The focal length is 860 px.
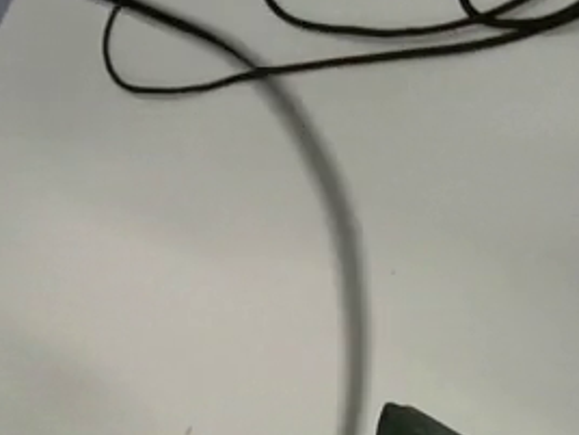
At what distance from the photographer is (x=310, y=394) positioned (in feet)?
1.324

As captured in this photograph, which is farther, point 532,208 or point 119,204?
point 119,204

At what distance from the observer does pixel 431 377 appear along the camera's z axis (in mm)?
373

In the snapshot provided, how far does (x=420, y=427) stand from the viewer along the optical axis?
130 mm

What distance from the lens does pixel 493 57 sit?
42.9 cm

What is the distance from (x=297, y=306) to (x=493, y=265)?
10.0 cm

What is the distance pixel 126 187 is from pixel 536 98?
26.3 centimetres

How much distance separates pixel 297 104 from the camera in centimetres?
49.2

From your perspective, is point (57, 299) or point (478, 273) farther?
point (57, 299)

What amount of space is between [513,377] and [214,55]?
29.6cm

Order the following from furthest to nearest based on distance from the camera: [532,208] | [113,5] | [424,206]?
[113,5]
[424,206]
[532,208]

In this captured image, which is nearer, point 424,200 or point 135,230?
point 424,200

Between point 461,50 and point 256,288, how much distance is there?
0.506 ft

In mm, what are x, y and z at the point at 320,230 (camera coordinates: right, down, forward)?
(15, 7, 444)

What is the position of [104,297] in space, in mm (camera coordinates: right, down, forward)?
(-115, 49, 521)

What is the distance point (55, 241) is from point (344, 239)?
9.32 inches

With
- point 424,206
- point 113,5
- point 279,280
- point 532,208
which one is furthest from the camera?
point 113,5

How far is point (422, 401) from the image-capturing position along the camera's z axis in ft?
1.215

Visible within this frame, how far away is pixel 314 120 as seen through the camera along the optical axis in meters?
0.479

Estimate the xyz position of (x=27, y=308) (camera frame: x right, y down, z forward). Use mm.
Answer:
(-179, 61, 564)

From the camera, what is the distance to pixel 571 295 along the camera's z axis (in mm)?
355

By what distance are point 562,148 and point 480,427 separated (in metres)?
0.125

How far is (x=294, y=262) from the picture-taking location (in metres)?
0.444
